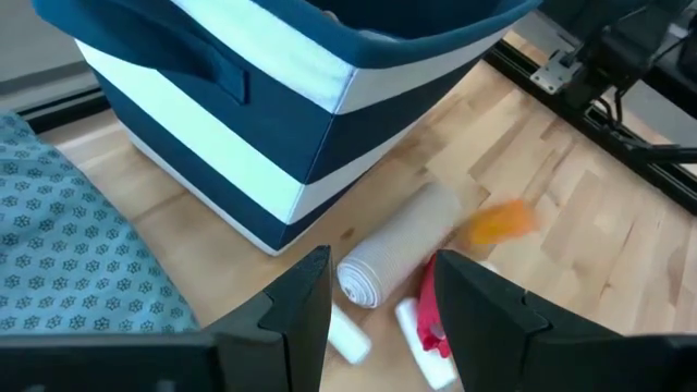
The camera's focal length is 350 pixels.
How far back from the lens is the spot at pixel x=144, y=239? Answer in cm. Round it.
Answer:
The range from the camera to the spot at pixel x=144, y=239 is 32 centimeters.
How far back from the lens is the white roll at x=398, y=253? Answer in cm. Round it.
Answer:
The range from the camera to the white roll at x=398, y=253 is 34 centimeters.
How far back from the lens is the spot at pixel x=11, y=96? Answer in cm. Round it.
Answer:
The range from the camera to the spot at pixel x=11, y=96 is 35 centimeters.
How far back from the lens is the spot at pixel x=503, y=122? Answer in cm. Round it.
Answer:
The range from the camera to the spot at pixel x=503, y=122 is 57 centimeters.
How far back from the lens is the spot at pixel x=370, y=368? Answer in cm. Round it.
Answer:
The range from the camera to the spot at pixel x=370, y=368 is 31 centimeters.
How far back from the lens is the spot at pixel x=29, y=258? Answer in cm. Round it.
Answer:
The range from the camera to the spot at pixel x=29, y=258 is 26 centimeters.
